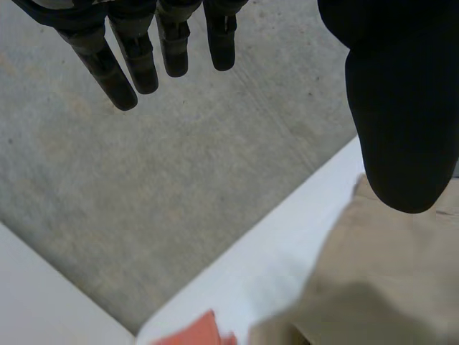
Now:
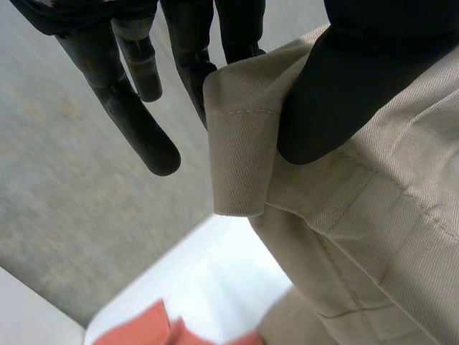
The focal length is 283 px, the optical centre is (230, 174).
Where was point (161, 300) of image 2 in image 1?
[212, 311]
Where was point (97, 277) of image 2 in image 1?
[146, 282]
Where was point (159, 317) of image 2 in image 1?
[209, 330]
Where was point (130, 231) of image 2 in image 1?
[179, 232]
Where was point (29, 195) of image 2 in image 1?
[78, 194]
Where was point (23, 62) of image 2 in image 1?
[69, 59]
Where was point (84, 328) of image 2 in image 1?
[134, 335]
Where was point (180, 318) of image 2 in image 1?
[231, 334]
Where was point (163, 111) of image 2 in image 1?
[209, 100]
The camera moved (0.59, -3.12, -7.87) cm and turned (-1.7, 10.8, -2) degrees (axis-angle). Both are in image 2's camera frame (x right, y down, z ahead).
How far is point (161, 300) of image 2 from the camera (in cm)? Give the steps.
In image 1: (212, 311)
Lens distortion: small
With the camera's turn undone = (212, 311) rotated by (1.7, -10.8, 2) degrees = (153, 303)
Parallax in x = 153 - 161 = -8 px, too small to triangulate
Depth by eye ≈ 56.8 cm
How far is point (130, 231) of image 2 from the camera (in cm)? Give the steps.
In image 1: (179, 232)
Lens distortion: small
With the camera's turn undone = (179, 232) rotated by (1.7, -10.8, 2) degrees = (120, 223)
Parallax in x = 120 - 130 = -10 px
Pixels from centre = 120 - 230 = -110 px
Depth = (focal length × move right - pixels from centre × move ahead) / parallax = (283 × 0.59 - (-110) × (-7.87)) / (-10) = (166.97 - 865.7) / (-10) = -698.73 / (-10) = 69.9 cm
